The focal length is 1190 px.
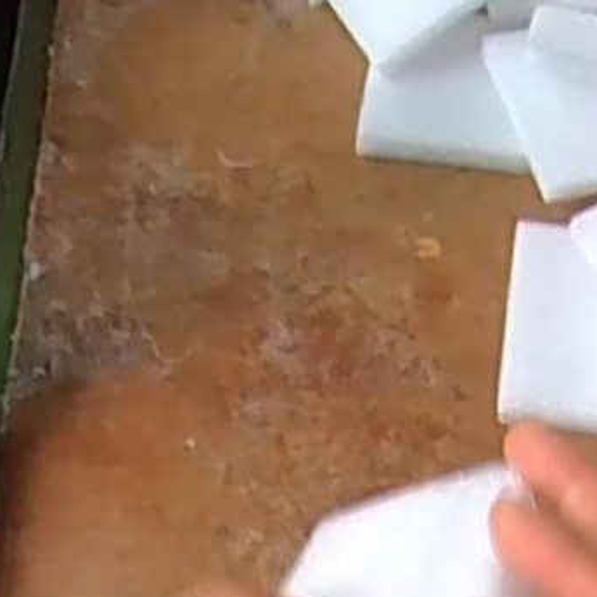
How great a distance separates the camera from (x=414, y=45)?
65.7 cm

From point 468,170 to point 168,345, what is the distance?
0.583 feet

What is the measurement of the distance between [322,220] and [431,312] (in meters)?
0.08

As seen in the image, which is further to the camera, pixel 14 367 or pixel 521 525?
pixel 14 367

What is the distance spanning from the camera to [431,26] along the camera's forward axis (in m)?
0.66

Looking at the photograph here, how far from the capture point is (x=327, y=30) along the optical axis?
678mm

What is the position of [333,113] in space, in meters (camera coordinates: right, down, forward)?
(0.019, -0.098, 0.644)

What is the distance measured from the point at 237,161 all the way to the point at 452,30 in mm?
140

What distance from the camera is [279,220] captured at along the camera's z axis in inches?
23.82

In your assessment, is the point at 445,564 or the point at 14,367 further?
the point at 14,367

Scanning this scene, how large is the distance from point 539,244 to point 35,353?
240 mm

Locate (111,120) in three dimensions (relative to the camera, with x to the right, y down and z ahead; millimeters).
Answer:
(-97, -93, 652)

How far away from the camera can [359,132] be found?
62.8cm

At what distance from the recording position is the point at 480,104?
63.0cm

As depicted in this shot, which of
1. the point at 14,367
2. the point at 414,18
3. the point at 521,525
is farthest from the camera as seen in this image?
the point at 414,18

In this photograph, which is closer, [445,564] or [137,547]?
[445,564]

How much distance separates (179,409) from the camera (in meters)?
0.54

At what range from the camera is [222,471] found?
0.52 meters

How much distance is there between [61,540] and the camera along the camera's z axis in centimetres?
49.4

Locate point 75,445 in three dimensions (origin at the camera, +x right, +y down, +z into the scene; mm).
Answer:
(-96, 64, 524)

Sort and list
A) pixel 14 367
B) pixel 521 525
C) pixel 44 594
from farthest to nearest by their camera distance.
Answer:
pixel 14 367, pixel 44 594, pixel 521 525

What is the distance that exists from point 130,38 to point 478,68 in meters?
0.19

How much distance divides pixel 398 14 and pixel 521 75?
83 mm
